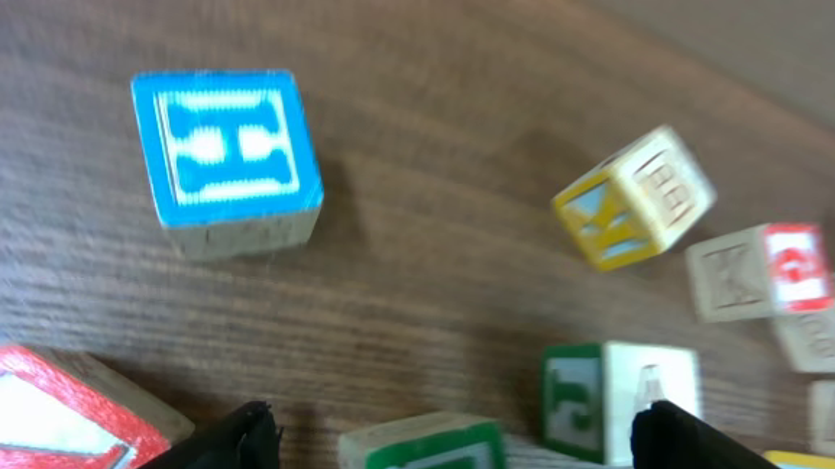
Query: If someone said the pale whitish block @ (x=757, y=267) is to the right of the blue-edged cube @ (x=223, y=129) in this photo, would they be right?
Result: yes
Query: Rebuilding this photo as paper cutout layers, should the pale whitish block @ (x=757, y=267) be placed behind the blue-edged cube @ (x=223, y=129)?
Result: yes
Query: Treated as a south-up map, would the green-faced cube @ (x=609, y=377) lie to the north of the pale whitish block @ (x=757, y=267)?
Result: yes
Query: If some code reports x(the blue-edged cube @ (x=223, y=129)) > x(the red-and-white block @ (x=84, y=426)) for this photo, which way across the image, left or right, does its x-axis run?
Result: right
Query: If this photo were printed on clear film and viewed from the back, would the green-faced cube @ (x=609, y=377) be on the right or left of the pale whitish block @ (x=757, y=267)?
Result: right
Query: Which direction, left or right from the camera's perspective, does the red-and-white block @ (x=84, y=426) travel if someone pushes it directly toward the green-faced cube @ (x=609, y=377)?
Result: right
